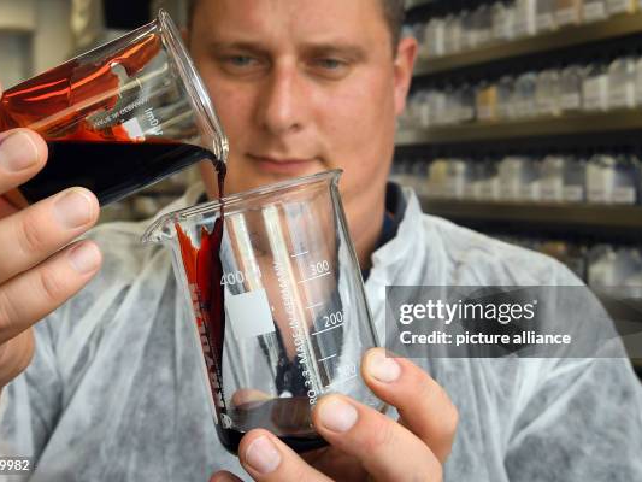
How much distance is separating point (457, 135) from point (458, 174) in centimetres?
17

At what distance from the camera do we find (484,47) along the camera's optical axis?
3.22m

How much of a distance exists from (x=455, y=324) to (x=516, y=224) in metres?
2.38

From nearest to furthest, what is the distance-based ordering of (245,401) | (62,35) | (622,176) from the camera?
1. (245,401)
2. (622,176)
3. (62,35)

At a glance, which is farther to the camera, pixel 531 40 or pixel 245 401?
pixel 531 40

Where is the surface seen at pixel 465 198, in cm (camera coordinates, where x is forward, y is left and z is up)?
(340, -62, 18)

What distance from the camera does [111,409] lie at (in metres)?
1.40

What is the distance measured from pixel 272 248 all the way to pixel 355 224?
0.81 metres

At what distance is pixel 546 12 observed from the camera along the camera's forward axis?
2.87 metres

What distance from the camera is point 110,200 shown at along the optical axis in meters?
0.85

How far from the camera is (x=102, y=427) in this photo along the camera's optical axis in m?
1.38

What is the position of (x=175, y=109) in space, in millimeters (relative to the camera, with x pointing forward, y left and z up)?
(816, 150, 136)

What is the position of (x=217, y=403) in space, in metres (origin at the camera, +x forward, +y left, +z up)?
(0.83, 0.11, -0.17)

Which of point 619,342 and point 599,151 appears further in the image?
point 599,151

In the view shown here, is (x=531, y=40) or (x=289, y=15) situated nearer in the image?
(x=289, y=15)

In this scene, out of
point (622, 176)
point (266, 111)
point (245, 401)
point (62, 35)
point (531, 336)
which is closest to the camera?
point (245, 401)

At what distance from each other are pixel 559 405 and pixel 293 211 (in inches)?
30.9

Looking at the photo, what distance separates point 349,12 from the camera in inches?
55.7

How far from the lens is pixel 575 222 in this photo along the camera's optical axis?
277cm

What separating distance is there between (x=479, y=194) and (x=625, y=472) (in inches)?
82.0

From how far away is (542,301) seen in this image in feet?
3.92

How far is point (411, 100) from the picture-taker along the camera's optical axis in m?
3.78

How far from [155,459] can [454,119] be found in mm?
2420
